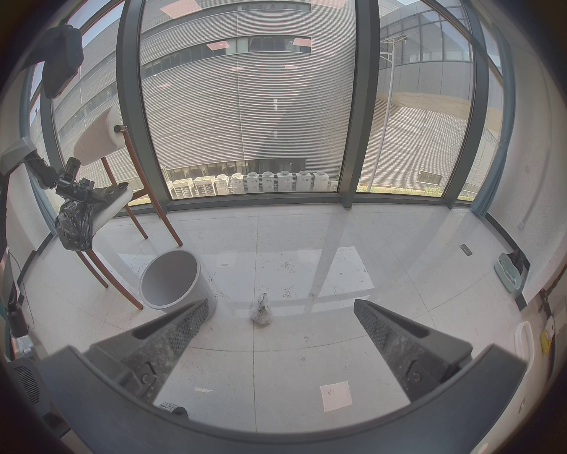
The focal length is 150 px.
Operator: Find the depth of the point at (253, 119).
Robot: About 770 mm.
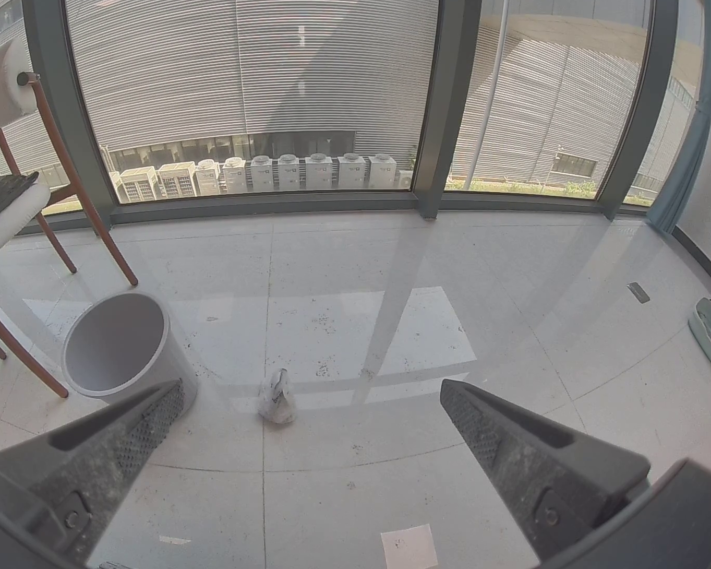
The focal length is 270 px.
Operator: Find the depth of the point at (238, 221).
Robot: About 992 mm.
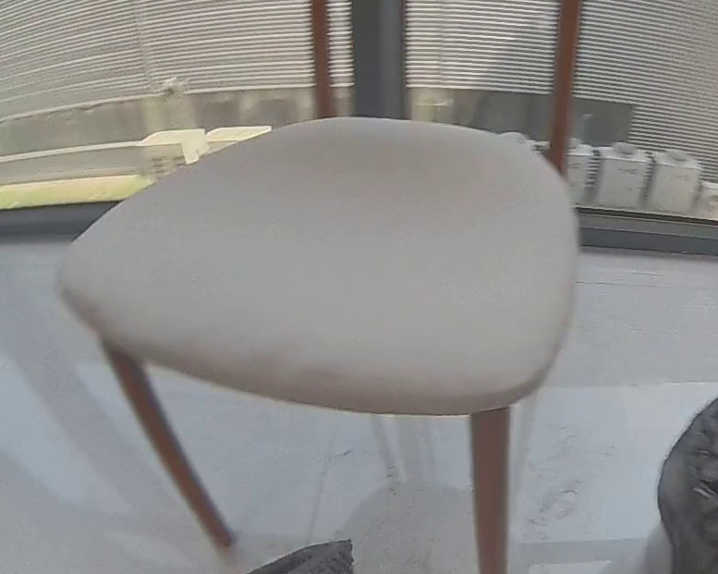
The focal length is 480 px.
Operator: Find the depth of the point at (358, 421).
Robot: About 729 mm.
